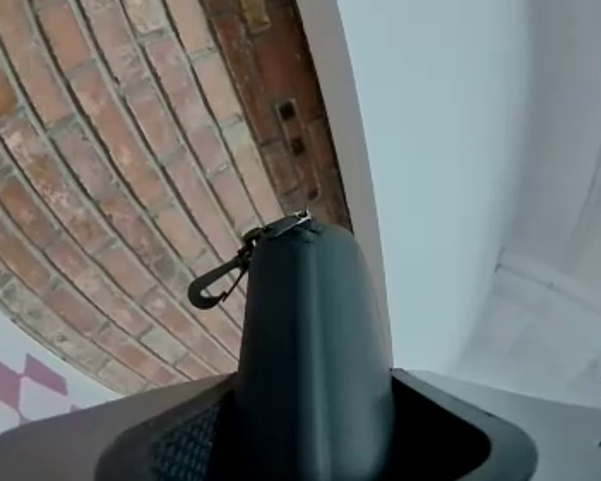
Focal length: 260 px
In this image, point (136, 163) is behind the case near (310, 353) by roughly 0.290m.
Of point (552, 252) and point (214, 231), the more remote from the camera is point (552, 252).
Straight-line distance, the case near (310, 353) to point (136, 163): 0.420m.
